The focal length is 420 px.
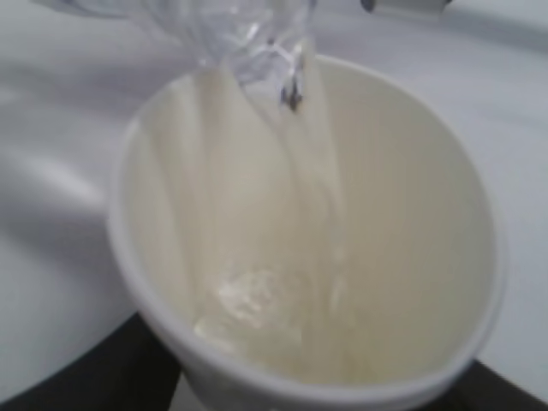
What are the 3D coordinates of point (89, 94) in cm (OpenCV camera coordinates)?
(-10.4, -5.5, 24.0)

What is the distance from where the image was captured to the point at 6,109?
0.226 meters

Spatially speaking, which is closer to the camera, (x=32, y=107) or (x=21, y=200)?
(x=21, y=200)

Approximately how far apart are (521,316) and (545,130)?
0.437ft

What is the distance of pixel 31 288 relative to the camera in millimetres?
157

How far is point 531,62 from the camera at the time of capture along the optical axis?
301 mm

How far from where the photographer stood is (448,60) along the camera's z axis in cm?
29.5

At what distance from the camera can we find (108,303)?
0.510 feet

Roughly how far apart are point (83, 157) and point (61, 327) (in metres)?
0.088

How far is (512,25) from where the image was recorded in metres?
0.341

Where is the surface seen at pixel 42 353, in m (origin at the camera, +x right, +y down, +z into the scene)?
(-0.077, 0.054, 0.142)

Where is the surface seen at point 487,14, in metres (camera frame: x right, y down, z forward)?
(0.177, -0.147, 0.352)

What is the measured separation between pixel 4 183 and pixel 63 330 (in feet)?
0.271

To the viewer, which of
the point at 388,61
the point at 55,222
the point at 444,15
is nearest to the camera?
the point at 55,222

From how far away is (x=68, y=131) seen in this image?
21.8 centimetres

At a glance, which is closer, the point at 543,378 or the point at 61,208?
the point at 543,378

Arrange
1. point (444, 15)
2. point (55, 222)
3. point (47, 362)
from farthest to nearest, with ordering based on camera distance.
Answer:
point (444, 15)
point (55, 222)
point (47, 362)

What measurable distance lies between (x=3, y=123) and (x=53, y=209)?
71 millimetres

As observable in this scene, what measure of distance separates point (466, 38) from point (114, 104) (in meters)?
0.256

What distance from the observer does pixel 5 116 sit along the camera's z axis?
0.222 m

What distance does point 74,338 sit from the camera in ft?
0.478

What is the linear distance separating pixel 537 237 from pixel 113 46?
0.265 metres

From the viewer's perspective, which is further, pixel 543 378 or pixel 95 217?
pixel 95 217
